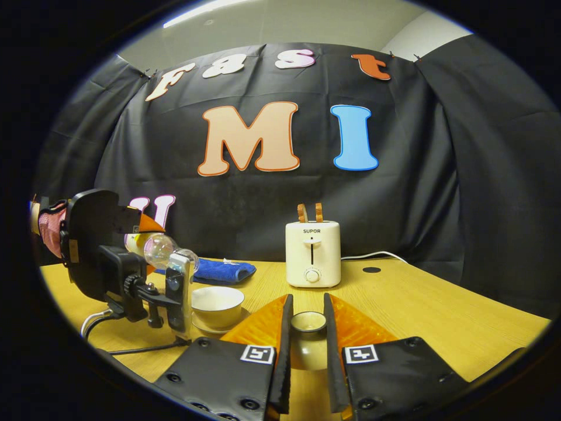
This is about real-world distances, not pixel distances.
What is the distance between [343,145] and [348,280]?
0.558 m

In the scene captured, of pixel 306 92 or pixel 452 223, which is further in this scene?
pixel 306 92

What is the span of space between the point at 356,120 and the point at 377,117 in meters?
0.114

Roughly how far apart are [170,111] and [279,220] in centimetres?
87.2

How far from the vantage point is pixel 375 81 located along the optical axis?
659 millimetres

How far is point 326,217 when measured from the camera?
2.235ft

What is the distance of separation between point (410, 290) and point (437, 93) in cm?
107.8

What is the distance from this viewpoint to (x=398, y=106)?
2.126ft

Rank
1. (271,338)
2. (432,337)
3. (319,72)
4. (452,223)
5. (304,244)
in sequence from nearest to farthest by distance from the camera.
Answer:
1. (271,338)
2. (432,337)
3. (304,244)
4. (452,223)
5. (319,72)

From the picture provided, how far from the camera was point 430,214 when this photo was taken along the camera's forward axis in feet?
1.804

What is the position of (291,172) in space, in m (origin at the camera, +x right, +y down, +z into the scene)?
(0.040, -0.163, 0.693)

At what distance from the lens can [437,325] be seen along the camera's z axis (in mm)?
152

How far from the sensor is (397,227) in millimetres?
626

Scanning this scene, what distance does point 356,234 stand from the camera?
657mm

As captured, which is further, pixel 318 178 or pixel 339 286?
pixel 318 178

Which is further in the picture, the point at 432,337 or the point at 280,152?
the point at 280,152

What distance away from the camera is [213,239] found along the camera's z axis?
2.442 feet

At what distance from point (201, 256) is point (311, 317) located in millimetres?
757

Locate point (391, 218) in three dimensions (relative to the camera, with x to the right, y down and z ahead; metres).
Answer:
(0.425, 0.036, 0.630)

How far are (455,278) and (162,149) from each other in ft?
4.602

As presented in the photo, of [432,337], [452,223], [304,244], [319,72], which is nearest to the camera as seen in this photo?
[432,337]

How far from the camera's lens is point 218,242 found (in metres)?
0.744

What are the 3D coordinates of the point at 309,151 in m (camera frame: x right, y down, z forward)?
(0.105, -0.260, 0.684)
